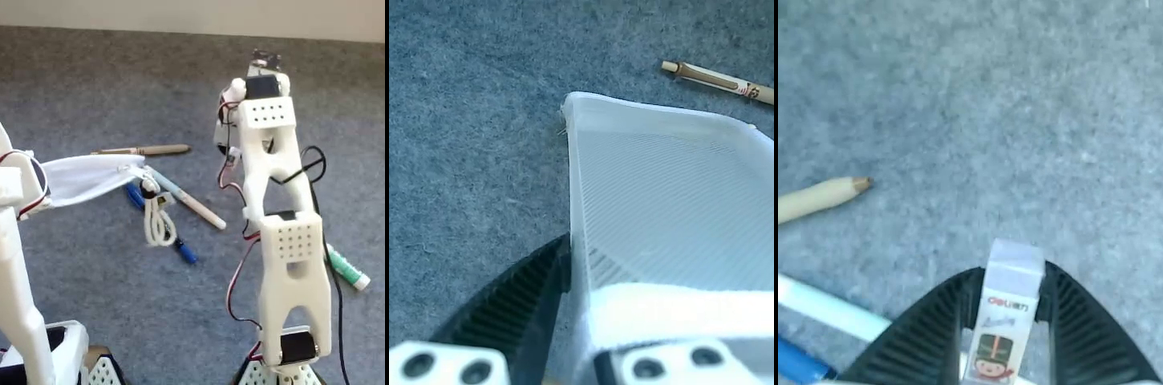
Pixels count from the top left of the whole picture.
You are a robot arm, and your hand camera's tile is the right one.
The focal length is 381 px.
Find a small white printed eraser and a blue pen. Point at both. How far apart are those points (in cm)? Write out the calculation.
Small white printed eraser: pixel (1002, 327), depth ~ 11.4 cm
Blue pen: pixel (784, 356), depth ~ 18.5 cm
Gap across the image ~ 11.6 cm
Depth gap = 18.5 - 11.4 = 7.1 cm
Distance = sqrt(gap across the image**2 + depth gap**2) = sqrt(11.6**2 + 7.1**2) = 13.6 cm
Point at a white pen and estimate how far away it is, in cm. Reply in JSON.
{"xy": [823, 308], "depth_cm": 17.3}
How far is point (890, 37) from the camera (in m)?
0.14
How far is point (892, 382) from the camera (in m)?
0.08
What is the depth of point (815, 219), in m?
0.17
